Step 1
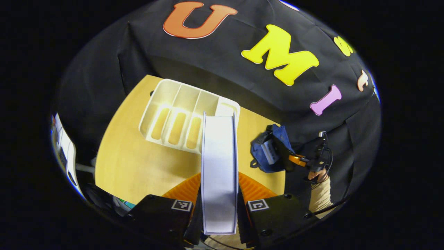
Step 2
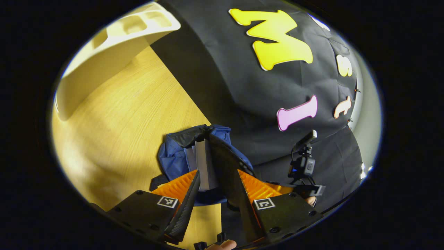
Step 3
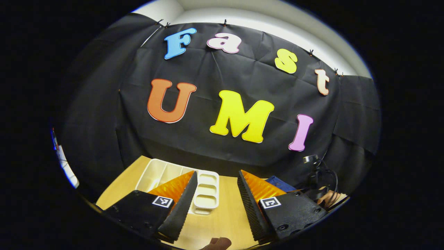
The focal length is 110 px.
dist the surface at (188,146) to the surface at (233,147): 27 cm
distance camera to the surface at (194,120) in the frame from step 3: 62 cm
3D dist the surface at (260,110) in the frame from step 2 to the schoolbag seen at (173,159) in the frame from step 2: 43 cm
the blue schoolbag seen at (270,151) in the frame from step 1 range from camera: 61 cm
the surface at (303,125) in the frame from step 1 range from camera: 77 cm
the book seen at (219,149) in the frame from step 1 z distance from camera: 12 cm
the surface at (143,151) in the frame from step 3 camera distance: 66 cm
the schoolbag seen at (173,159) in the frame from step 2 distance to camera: 23 cm
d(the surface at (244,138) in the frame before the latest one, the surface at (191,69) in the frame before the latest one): 51 cm
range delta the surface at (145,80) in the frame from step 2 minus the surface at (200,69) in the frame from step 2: -10 cm
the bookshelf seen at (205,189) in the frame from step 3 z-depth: 41 cm
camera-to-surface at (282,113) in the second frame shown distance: 50 cm
